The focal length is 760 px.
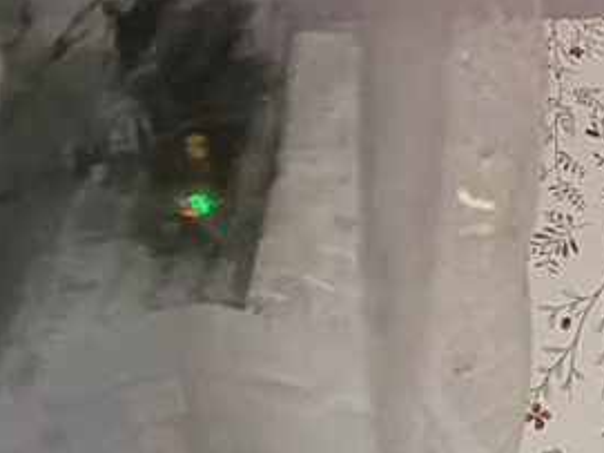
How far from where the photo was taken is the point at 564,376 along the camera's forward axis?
393 millimetres

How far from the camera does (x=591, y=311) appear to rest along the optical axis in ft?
1.372

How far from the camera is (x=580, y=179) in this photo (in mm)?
492

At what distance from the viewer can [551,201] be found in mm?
481

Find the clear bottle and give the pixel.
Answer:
[125, 159]

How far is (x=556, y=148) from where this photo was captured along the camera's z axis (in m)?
0.514

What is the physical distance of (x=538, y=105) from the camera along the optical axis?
0.546m

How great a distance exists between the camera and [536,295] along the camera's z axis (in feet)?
1.421

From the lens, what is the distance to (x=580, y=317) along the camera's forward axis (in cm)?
41.6
